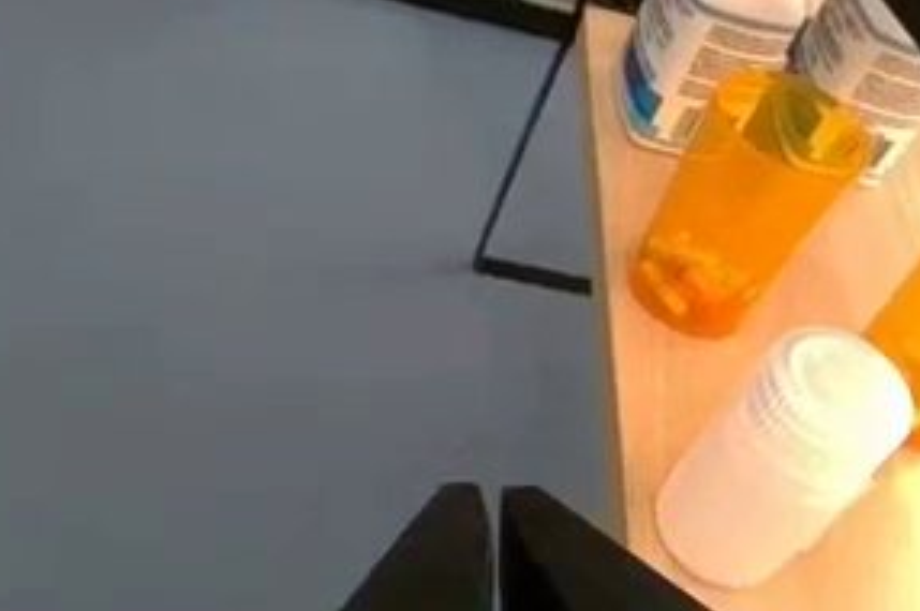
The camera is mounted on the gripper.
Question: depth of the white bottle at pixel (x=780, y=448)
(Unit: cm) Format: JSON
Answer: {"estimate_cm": 20.9}

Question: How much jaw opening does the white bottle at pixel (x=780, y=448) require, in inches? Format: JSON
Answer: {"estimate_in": 1.3}

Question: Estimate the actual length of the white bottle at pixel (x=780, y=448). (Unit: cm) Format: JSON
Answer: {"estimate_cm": 6.3}

